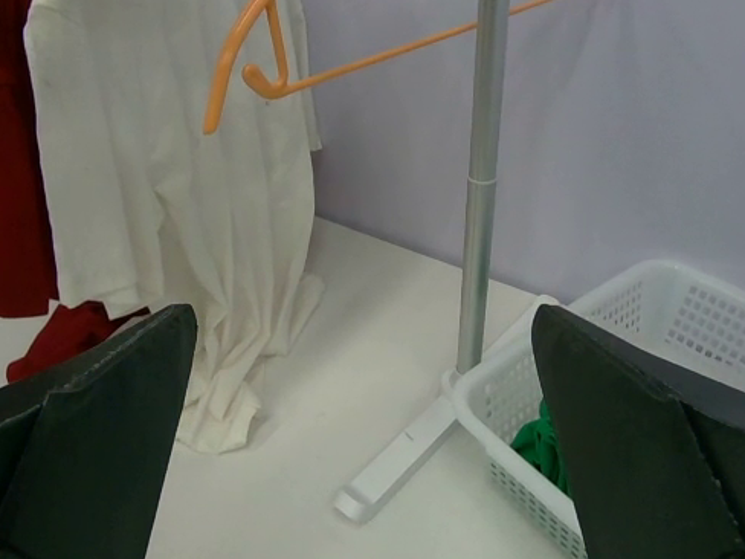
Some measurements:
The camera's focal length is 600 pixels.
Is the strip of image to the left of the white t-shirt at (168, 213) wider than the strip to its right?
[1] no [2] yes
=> 1
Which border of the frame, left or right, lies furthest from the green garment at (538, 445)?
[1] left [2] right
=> 1
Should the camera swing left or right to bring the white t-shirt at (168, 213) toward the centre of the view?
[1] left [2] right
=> 1
